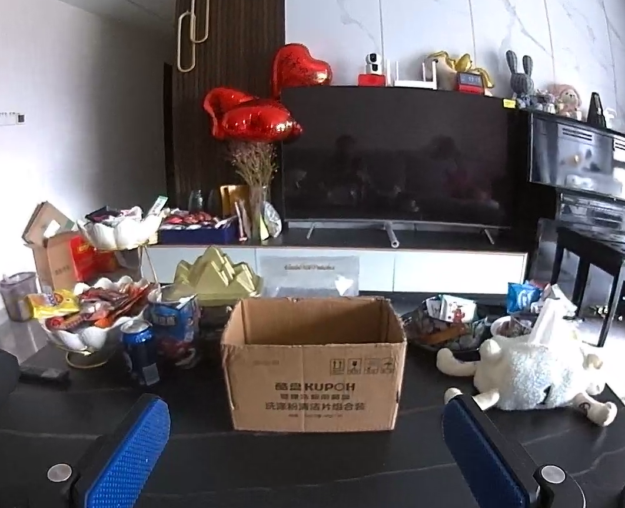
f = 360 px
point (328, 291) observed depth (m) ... 0.73
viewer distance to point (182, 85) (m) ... 1.87
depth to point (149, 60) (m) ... 3.29
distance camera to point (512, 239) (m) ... 1.74
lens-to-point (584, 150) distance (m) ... 1.49
